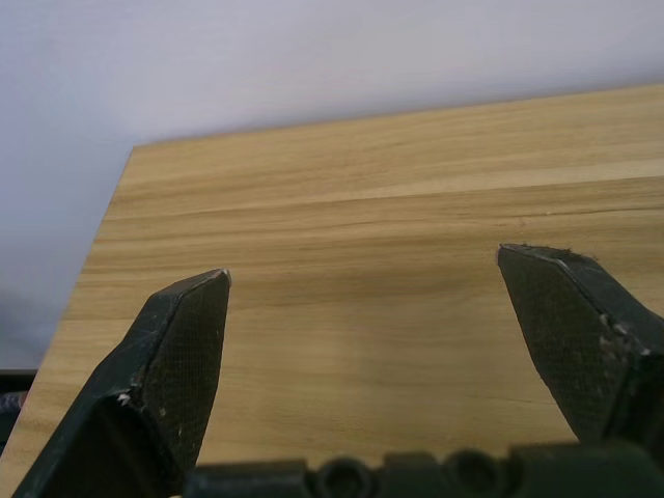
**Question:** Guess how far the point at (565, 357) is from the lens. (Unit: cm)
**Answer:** 7.5 cm

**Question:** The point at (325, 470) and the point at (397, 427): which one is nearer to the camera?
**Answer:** The point at (325, 470)

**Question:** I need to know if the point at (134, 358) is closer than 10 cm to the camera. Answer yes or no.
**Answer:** Yes

